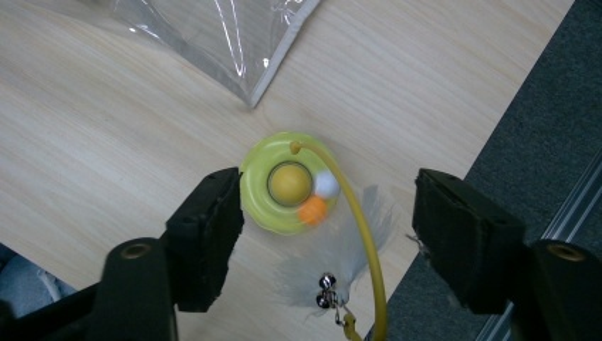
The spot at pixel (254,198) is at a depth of 25.5 cm.
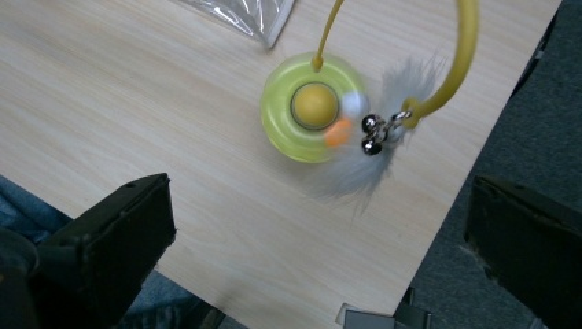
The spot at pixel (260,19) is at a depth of 29.3 cm.
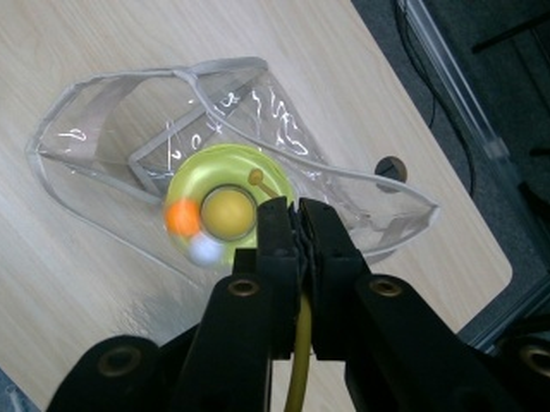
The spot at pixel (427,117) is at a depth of 125.9 cm.
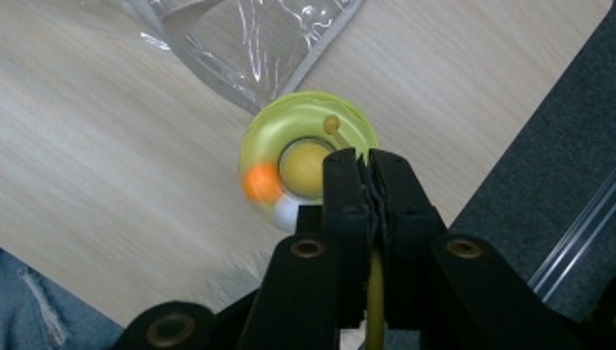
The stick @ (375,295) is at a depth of 8.1 cm.
